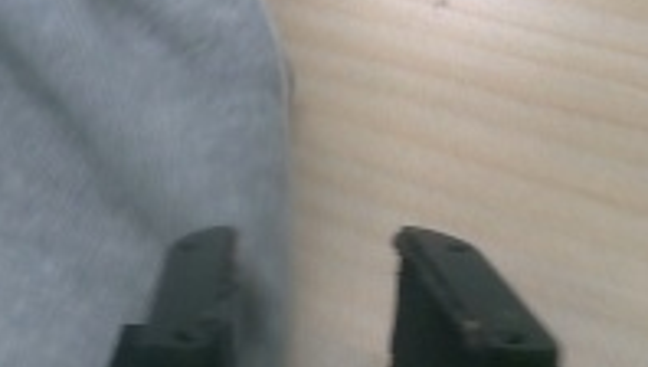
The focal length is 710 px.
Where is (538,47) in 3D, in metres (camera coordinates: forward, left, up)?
(0.173, -0.049, 0.031)

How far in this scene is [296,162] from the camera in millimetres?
157

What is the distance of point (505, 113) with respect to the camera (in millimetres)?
164

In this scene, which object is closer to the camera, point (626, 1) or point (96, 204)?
point (96, 204)

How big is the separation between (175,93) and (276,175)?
32 mm

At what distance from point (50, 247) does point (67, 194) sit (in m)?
0.014

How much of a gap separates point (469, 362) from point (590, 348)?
0.232 ft

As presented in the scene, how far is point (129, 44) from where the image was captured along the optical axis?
0.160 metres

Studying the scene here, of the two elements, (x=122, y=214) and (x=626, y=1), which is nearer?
(x=122, y=214)

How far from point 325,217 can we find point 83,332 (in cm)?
5.5

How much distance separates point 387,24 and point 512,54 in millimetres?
30

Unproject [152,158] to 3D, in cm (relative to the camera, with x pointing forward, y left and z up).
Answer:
(13.6, 3.3, 0.5)

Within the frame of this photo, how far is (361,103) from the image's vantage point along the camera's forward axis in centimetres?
16.5

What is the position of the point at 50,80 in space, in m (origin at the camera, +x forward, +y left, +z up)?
(0.153, 0.060, 0.023)

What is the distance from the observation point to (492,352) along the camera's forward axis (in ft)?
0.240

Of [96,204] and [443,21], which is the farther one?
[443,21]

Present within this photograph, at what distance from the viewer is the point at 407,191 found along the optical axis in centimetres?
15.3

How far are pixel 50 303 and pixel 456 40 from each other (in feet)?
0.360

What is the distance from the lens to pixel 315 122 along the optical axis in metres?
0.162

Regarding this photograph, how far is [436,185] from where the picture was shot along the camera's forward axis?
0.154 meters

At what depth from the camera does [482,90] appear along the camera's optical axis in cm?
16.7
